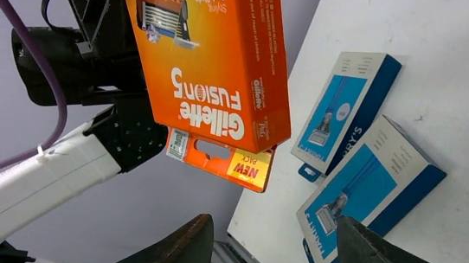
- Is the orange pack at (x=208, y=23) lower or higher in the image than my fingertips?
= higher
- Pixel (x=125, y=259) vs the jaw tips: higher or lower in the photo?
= lower
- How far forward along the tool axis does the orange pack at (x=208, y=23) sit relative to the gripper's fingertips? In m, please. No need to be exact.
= 0.06
